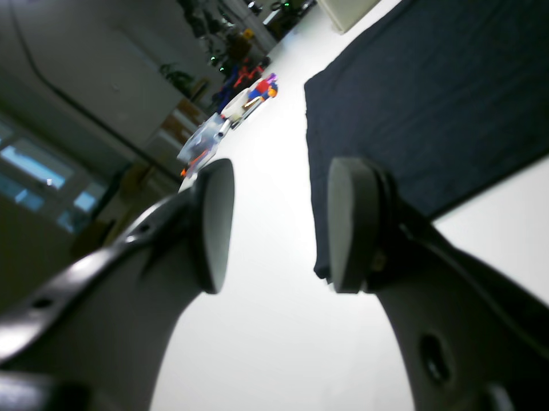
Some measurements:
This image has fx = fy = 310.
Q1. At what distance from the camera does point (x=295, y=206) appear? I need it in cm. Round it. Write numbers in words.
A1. thirty-nine centimetres

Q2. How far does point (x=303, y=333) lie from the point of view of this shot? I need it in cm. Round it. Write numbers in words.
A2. twenty-five centimetres

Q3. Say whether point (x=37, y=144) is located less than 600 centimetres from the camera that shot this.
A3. yes

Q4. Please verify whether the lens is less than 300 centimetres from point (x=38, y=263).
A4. yes

